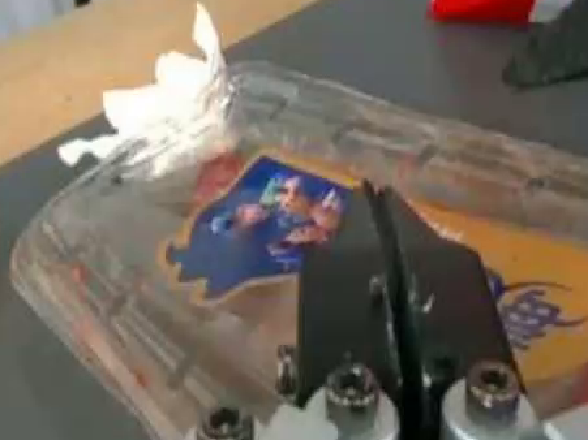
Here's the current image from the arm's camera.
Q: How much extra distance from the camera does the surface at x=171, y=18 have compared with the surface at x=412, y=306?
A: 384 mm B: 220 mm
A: A
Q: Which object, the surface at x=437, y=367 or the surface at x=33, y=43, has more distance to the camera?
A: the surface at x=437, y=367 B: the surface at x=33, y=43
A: B
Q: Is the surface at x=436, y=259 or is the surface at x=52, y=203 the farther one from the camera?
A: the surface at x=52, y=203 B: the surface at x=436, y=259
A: A
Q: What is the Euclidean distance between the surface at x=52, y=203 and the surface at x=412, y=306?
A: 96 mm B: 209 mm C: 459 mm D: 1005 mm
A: B
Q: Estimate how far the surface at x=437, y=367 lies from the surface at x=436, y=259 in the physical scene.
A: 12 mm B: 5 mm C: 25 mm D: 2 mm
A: C
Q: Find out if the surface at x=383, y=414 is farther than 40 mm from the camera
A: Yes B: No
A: A
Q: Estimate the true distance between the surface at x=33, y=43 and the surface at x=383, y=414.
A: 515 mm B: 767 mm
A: A
